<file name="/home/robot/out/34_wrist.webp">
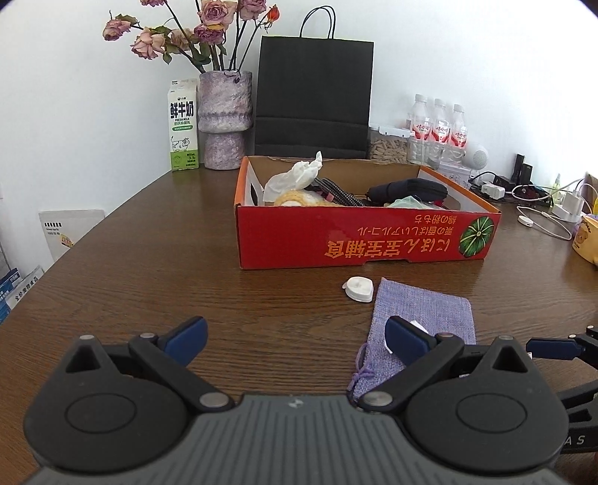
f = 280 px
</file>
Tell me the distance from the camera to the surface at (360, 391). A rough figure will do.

7 in

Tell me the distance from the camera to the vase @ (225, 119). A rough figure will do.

22 in

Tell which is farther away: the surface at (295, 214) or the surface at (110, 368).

the surface at (295, 214)

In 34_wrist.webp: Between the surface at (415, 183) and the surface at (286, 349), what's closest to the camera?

the surface at (286, 349)

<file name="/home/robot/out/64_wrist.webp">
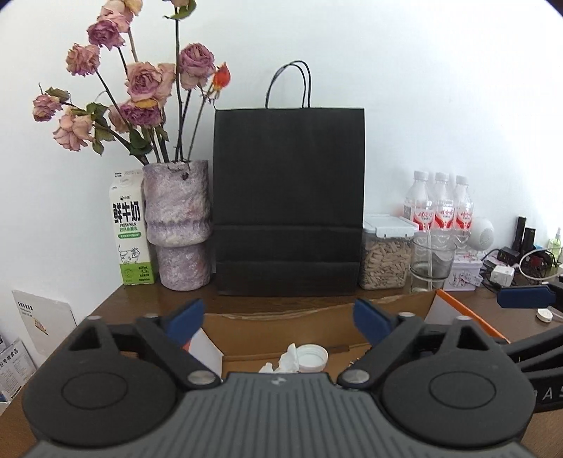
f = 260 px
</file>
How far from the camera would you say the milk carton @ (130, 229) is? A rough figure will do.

18 in

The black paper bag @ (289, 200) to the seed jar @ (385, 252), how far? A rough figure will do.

8 in

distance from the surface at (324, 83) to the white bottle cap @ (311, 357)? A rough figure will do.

19 in

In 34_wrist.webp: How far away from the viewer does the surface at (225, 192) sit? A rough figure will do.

19 in

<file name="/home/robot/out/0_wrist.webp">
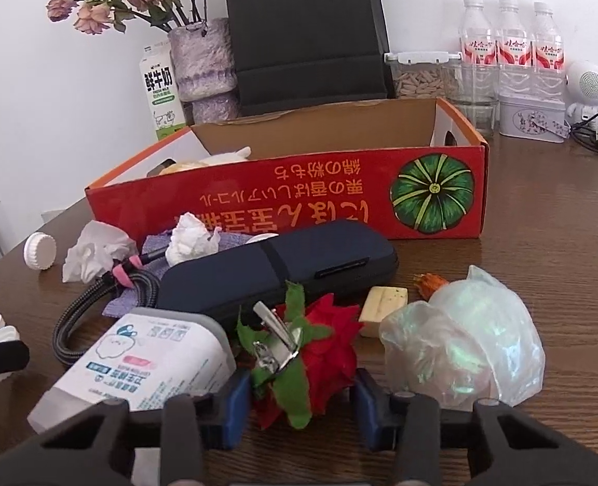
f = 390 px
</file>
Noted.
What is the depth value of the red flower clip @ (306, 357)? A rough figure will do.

5 in

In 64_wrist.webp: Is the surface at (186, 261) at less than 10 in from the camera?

no

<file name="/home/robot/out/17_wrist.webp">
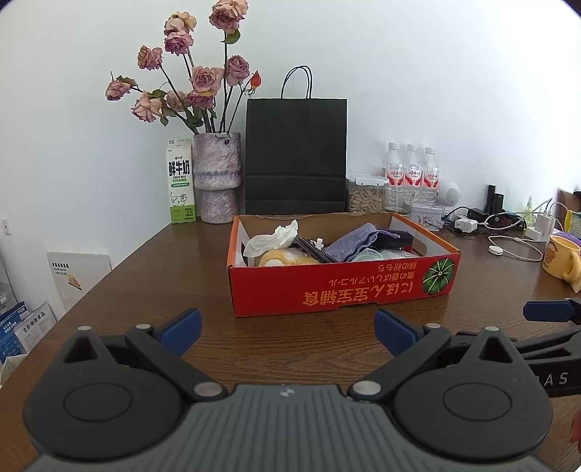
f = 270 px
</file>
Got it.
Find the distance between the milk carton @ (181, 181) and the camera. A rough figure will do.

27 in

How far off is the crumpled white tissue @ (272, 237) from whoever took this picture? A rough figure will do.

15 in

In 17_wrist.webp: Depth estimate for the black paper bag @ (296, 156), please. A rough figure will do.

25 in

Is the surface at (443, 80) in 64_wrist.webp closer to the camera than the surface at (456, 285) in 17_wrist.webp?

no

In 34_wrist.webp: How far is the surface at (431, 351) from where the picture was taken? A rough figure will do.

3 in

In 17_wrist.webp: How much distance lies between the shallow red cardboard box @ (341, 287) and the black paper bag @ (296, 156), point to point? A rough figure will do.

17 in

